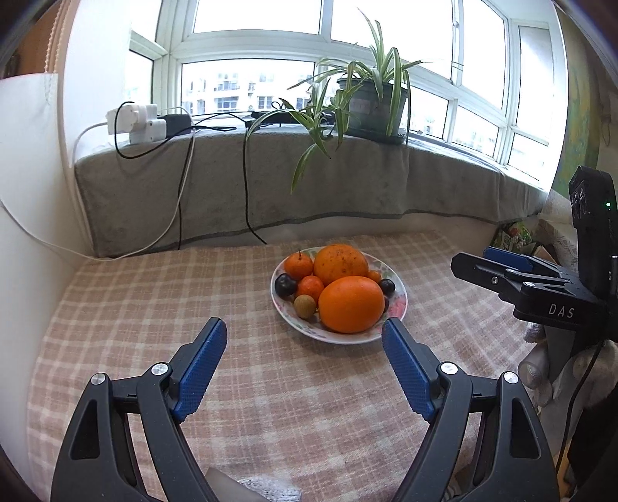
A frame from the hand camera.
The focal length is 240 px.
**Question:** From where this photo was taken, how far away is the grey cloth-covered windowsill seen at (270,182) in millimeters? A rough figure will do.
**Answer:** approx. 390 mm

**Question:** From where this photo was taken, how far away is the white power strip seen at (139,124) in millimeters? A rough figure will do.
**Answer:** approx. 273 mm

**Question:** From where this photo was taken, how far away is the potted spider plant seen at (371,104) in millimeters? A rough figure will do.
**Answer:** approx. 360 mm

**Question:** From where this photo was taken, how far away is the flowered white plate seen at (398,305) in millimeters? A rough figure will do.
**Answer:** approx. 285 mm

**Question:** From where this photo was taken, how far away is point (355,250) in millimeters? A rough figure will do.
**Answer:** approx. 315 mm

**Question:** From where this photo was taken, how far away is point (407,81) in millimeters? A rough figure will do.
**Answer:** approx. 298 mm

